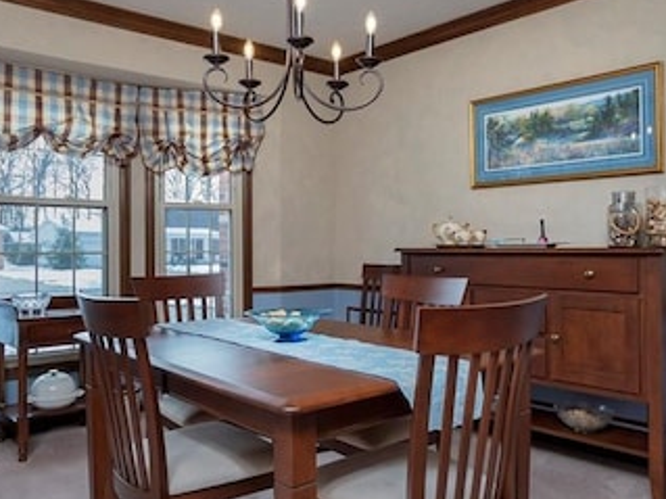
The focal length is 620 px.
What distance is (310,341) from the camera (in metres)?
2.24

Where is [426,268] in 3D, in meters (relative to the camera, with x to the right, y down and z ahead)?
(0.52, 0.11, 3.47)

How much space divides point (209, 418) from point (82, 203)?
2.06 m

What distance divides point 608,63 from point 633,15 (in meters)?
0.24

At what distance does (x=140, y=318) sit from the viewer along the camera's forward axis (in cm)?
159

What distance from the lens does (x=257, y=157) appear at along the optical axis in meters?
4.40

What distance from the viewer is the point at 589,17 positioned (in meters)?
3.29

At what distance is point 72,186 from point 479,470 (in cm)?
318

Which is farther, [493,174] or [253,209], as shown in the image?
[253,209]

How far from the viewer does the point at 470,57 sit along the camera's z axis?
3.87 metres

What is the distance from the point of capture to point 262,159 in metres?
4.42

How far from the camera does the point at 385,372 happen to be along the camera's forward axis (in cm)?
172

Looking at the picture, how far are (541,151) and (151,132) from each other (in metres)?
2.40

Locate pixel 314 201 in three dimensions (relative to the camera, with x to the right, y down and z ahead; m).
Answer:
(-0.14, -0.36, 4.72)

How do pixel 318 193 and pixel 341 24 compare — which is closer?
pixel 341 24

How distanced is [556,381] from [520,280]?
19.4 inches

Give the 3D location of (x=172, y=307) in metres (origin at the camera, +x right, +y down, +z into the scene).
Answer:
(-0.77, 0.28, 2.97)

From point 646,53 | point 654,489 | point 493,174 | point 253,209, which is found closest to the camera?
point 654,489

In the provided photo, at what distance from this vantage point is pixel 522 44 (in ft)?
11.8

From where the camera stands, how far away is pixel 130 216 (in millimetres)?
3995

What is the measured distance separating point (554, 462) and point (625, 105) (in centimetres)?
183

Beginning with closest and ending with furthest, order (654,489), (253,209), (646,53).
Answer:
(654,489) < (646,53) < (253,209)

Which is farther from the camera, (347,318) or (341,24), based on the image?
(347,318)
